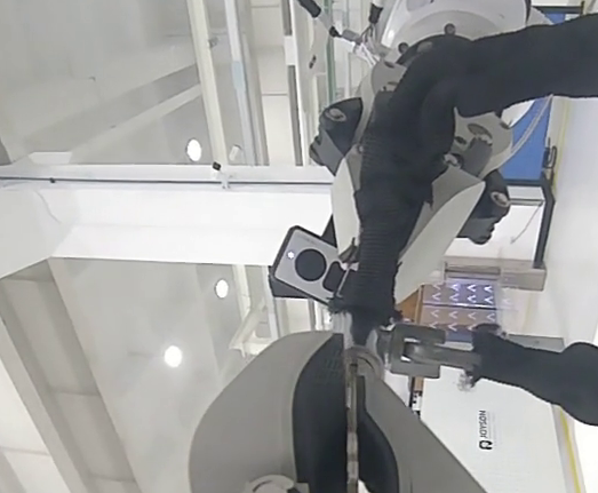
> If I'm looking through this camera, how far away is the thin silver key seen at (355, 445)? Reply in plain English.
That's 0.4 ft.
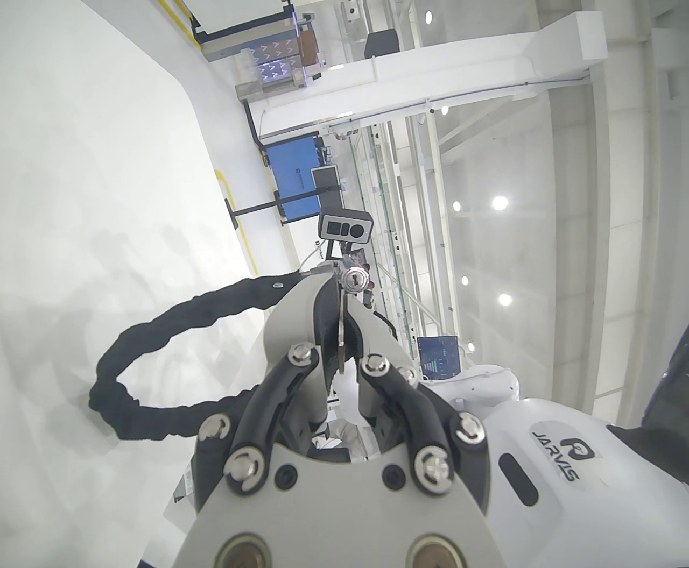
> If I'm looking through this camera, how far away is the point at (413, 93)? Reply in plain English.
That's 10.8 ft.
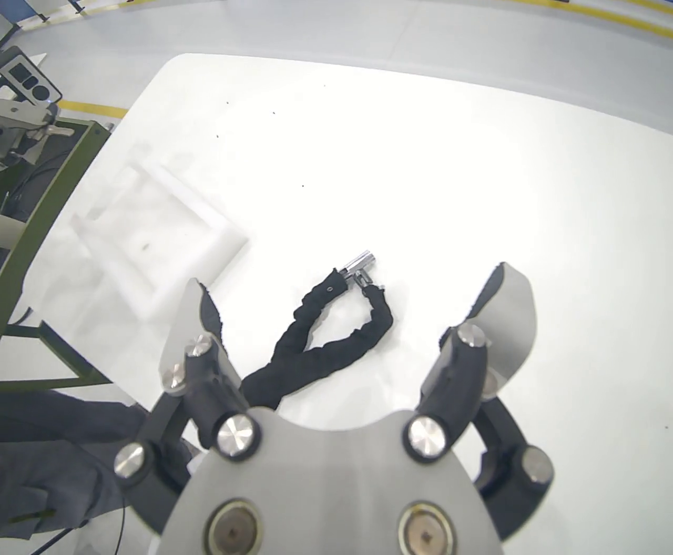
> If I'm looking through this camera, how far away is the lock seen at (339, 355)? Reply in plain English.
That's 0.9 ft.
